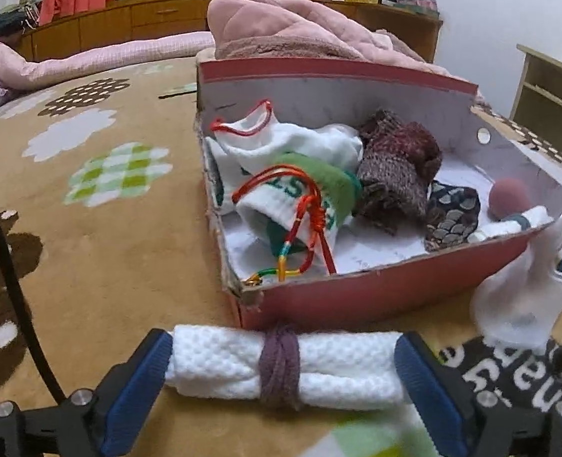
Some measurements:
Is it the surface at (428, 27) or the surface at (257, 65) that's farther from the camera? The surface at (428, 27) is farther.
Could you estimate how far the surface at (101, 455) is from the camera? Somewhere near 4.7cm.
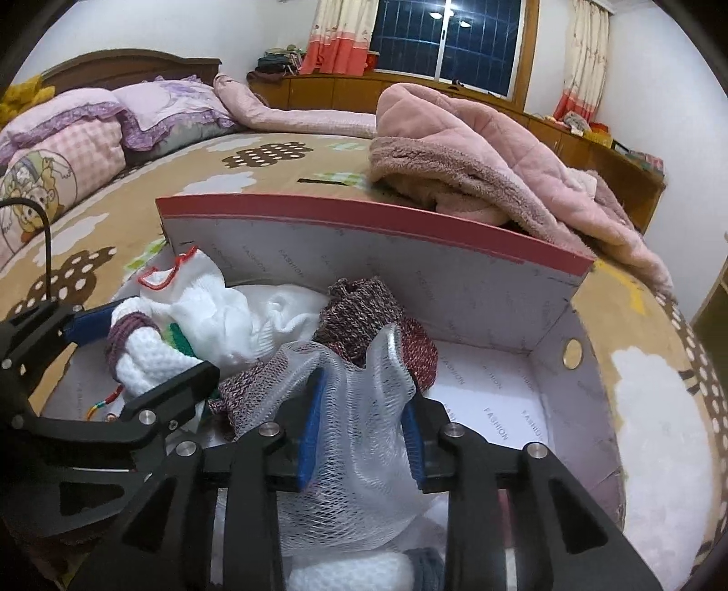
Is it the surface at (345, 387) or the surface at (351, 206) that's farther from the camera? The surface at (351, 206) is farther.
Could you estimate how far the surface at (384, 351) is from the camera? Somewhere near 11.2cm.
